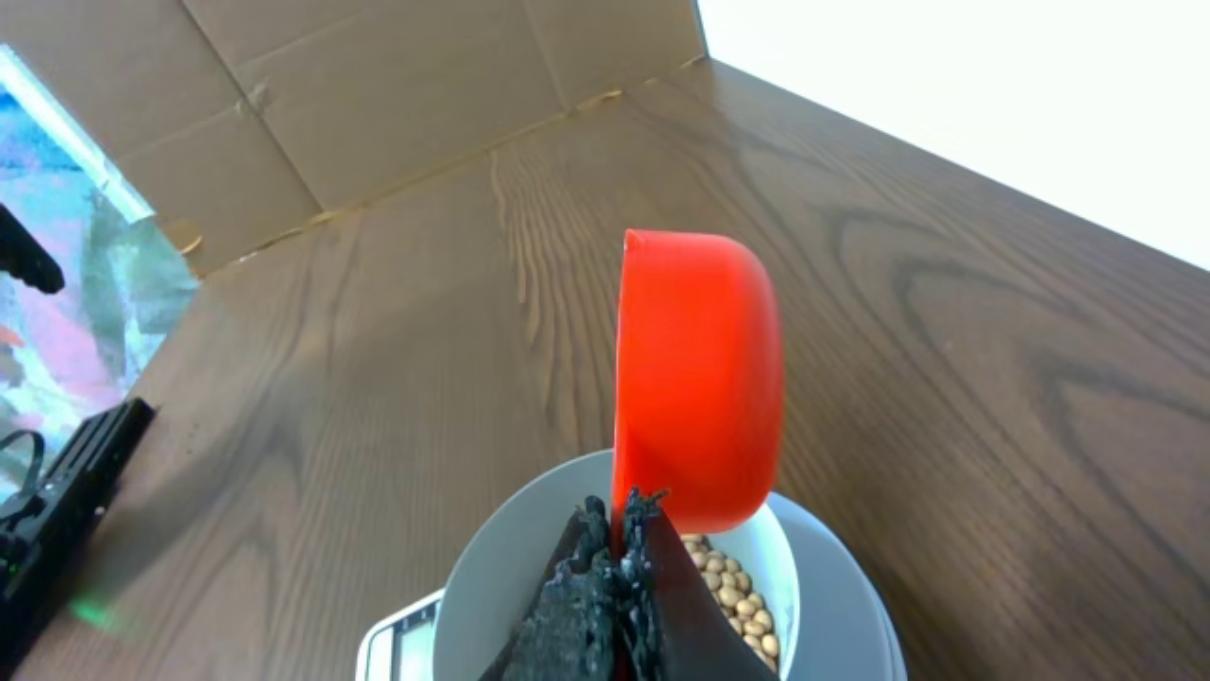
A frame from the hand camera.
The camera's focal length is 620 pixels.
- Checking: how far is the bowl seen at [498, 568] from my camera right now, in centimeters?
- 23.0 cm.
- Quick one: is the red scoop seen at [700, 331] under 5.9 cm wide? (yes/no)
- Yes.
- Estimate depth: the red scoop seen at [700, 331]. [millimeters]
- 108 mm.
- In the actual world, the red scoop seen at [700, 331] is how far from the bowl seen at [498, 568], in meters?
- 0.160 m.
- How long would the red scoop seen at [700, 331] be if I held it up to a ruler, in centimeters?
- 5.7 cm.
